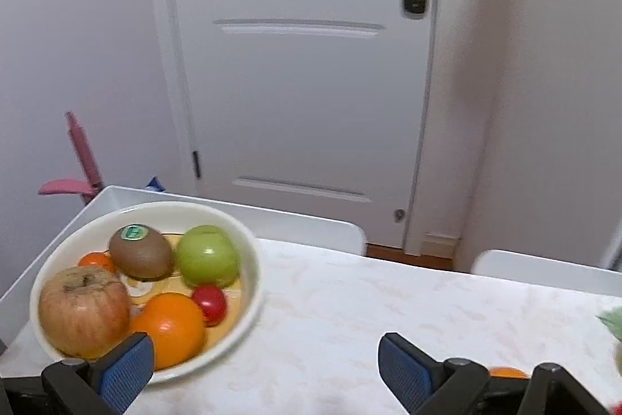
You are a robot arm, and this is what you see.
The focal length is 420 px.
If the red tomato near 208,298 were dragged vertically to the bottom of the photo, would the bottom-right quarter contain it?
no
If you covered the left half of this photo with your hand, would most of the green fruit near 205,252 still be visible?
no
